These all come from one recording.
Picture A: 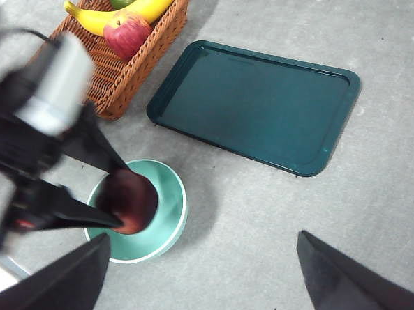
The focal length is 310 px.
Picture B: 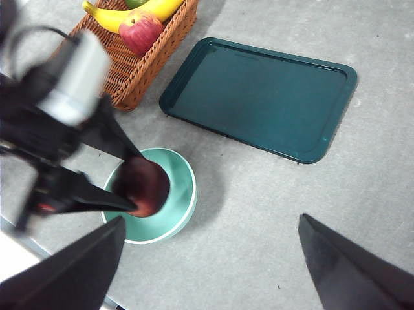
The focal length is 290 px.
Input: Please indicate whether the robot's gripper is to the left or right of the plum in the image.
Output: right
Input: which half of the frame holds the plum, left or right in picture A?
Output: left
